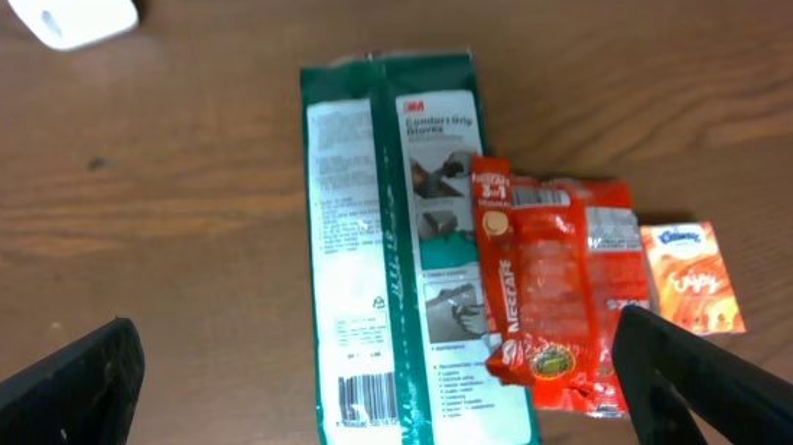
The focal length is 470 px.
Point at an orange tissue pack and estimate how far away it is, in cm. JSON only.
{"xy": [691, 276], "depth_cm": 31.1}
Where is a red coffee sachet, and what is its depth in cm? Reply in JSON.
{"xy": [548, 285], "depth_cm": 30.9}
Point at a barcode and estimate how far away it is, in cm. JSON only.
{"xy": [364, 398], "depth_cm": 29.5}
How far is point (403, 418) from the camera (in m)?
0.289
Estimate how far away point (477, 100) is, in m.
0.360
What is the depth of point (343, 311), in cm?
31.0
